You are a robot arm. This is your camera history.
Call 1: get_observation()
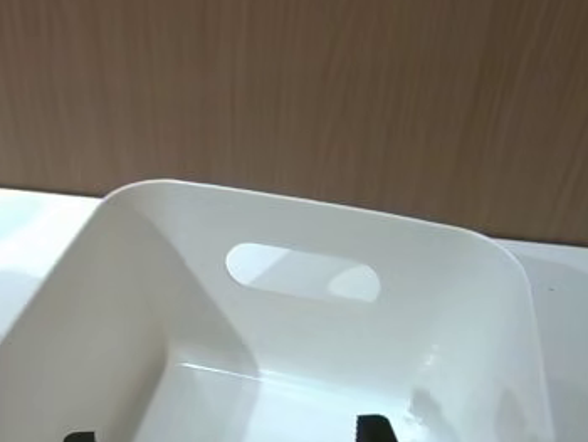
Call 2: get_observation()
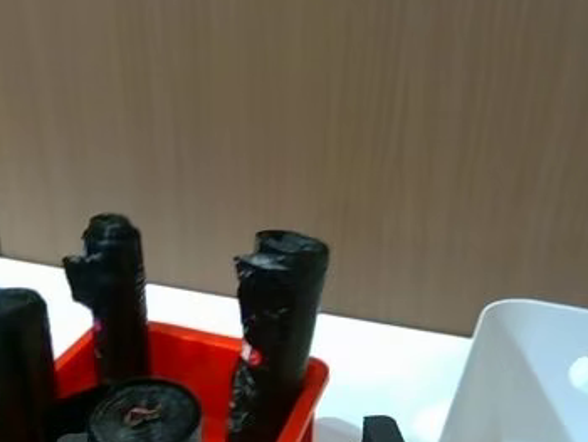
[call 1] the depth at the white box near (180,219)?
About 13.0 in
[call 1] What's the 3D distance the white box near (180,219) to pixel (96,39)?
About 6.7 in
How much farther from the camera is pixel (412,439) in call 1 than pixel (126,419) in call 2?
4.0 in
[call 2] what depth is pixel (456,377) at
About 22.1 in
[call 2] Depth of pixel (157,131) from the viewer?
About 24.5 in
